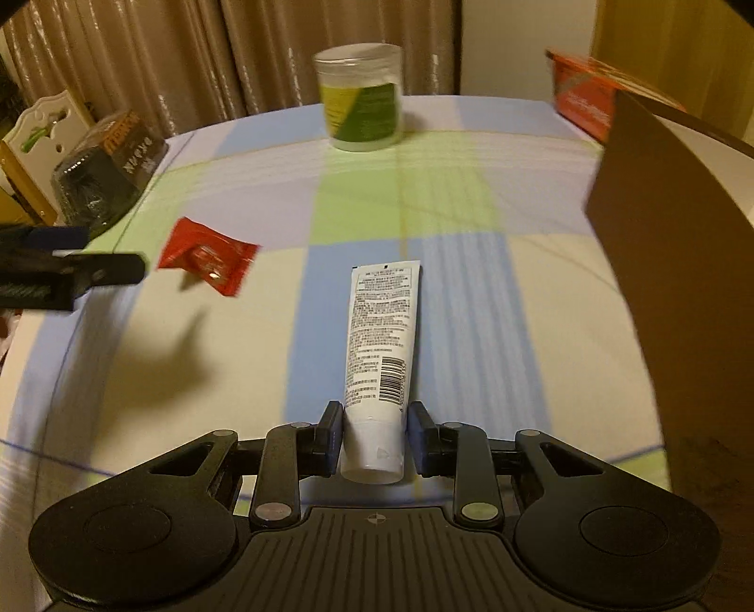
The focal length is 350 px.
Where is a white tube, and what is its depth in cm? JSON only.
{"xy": [383, 290], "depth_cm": 20.2}
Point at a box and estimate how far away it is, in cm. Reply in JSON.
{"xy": [587, 84], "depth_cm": 27.2}
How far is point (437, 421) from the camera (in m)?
0.17
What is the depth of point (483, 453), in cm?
8.0
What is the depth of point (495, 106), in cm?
36.9
